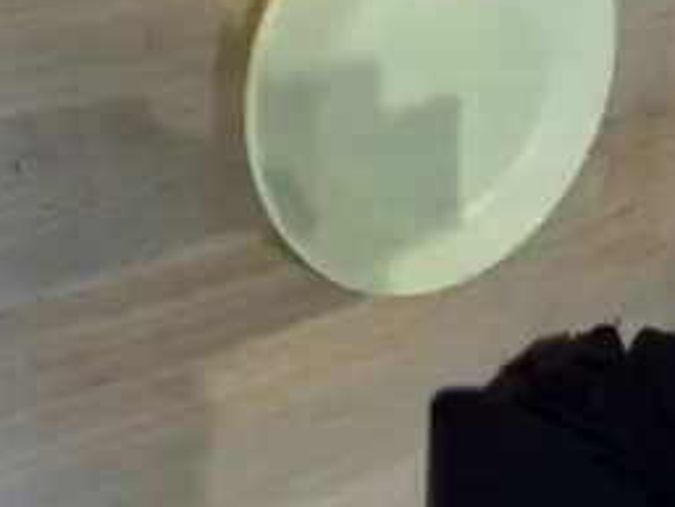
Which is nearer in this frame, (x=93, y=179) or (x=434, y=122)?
(x=93, y=179)

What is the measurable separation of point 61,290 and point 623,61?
0.176 meters

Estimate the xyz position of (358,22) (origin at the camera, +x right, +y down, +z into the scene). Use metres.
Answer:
(0.005, -0.055, 0.231)

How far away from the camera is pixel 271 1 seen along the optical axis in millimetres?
216

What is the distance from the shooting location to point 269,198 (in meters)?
0.234

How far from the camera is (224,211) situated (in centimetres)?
23.7

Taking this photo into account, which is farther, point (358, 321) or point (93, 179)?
point (358, 321)

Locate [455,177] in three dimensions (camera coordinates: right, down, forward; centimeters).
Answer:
(3.3, -2.1, 26.5)

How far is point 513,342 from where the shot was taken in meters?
0.312

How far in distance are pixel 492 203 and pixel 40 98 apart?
0.422 ft

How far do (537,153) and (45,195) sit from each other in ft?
0.450

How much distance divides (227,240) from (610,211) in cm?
13.8

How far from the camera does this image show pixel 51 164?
0.691 feet

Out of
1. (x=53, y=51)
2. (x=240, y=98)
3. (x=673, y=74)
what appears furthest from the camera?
(x=673, y=74)

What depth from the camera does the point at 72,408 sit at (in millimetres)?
237

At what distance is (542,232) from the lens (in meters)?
0.298

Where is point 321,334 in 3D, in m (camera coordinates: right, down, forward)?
(-0.004, 0.023, 0.268)

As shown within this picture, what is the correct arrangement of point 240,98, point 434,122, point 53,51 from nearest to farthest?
1. point 53,51
2. point 240,98
3. point 434,122

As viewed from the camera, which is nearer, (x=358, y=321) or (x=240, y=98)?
(x=240, y=98)

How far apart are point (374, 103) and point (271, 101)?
29 mm

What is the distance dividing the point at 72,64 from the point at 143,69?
0.050 ft

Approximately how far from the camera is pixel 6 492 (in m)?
0.237

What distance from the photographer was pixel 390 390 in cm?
29.1
